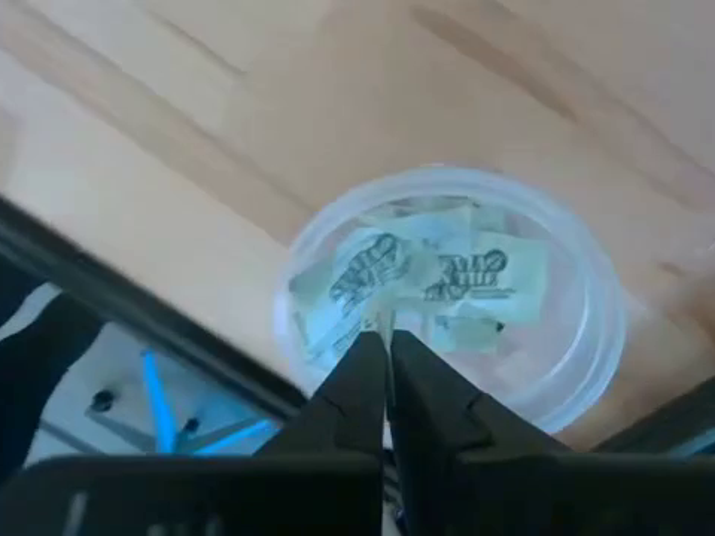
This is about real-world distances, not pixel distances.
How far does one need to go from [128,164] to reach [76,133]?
0.081 ft

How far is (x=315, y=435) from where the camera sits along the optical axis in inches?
2.35

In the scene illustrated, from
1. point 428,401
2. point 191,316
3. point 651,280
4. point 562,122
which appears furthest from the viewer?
point 191,316

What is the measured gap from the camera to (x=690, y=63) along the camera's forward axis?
147mm

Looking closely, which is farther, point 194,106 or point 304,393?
point 304,393

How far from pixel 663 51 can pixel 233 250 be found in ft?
0.56

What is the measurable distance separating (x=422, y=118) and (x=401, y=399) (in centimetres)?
11.5

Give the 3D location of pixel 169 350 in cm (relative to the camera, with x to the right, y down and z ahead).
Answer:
(-9.7, 4.3, 24.4)

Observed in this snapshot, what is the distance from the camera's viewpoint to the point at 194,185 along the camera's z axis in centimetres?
19.8

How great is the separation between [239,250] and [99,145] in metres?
0.07

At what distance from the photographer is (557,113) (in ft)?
0.53

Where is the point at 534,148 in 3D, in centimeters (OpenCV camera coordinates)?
(6.0, -4.1, 16.7)

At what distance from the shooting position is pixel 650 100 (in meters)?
0.15

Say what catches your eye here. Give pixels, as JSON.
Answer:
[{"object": "clear round bin", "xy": [592, 358]}]

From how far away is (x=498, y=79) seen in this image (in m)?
0.16

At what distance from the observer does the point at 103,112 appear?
0.619ft

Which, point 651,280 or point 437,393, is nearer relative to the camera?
point 437,393

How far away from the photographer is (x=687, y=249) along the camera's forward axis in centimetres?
17.5
